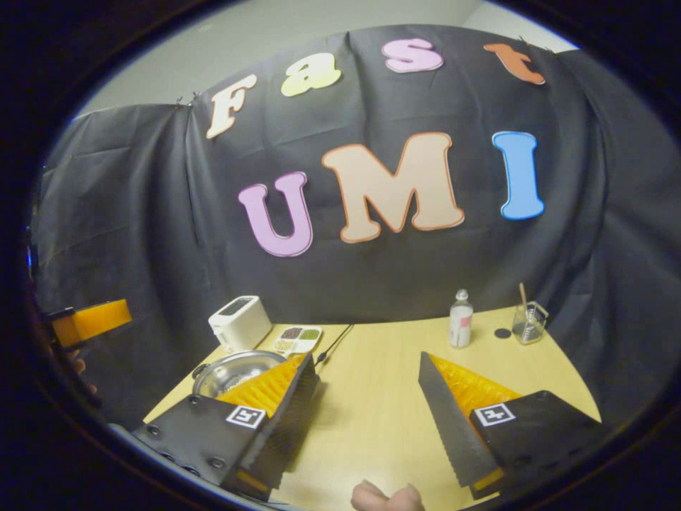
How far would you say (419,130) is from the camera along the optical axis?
1.700ft

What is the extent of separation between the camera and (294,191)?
0.675m

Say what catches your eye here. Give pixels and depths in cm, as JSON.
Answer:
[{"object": "table", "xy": [395, 383], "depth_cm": 46.6}]

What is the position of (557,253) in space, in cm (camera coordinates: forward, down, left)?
(49.4, -1.3, -70.9)

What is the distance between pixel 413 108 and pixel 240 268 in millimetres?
852

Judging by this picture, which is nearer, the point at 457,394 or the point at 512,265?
the point at 457,394

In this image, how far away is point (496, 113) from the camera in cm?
42.0

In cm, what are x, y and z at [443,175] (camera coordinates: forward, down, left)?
(54.4, -25.4, -27.8)

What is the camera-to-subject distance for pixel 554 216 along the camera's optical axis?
464mm

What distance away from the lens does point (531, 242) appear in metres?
0.519

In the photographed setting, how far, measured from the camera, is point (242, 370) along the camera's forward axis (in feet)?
1.693

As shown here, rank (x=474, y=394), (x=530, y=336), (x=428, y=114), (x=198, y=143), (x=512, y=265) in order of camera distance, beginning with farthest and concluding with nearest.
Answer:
(x=198, y=143) → (x=512, y=265) → (x=428, y=114) → (x=530, y=336) → (x=474, y=394)

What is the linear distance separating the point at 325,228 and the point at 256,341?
50.5 cm

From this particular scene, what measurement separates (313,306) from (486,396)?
771 mm

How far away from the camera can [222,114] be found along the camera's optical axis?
0.667 metres

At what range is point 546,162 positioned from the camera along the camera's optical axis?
419mm

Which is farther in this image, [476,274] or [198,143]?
[198,143]

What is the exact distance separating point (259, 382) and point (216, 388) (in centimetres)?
55.0
